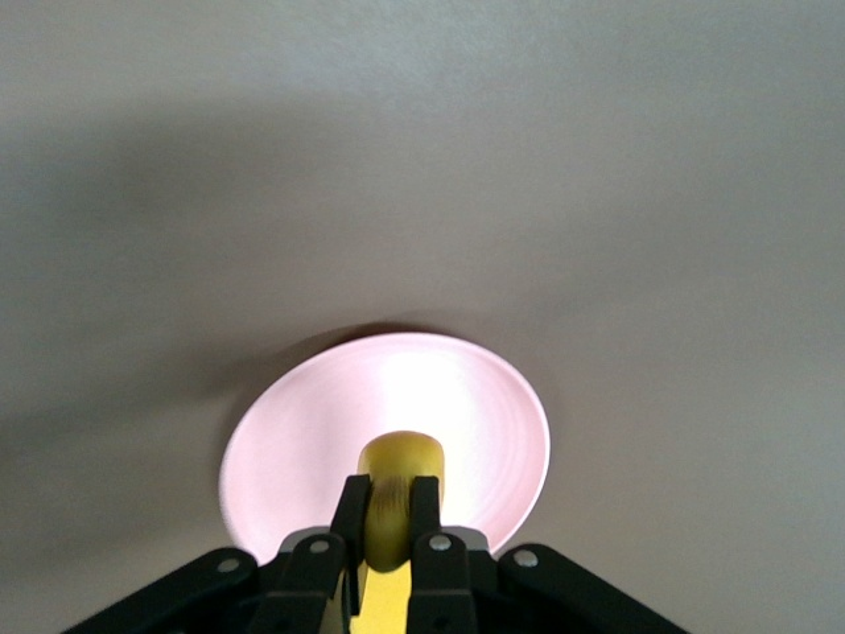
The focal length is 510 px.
Before approaching the banana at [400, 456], the arm must first move 3 millimeters to the right and 14 millimeters up.
The gripper is lined up with the bare pink plate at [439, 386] once it moves 20 millimeters to the right and 3 millimeters up.
Along the tool axis, the bare pink plate sits beyond the tool tip by 145 millimeters.
The along-axis distance from the fingertips to the banana works out to 7 millimeters.
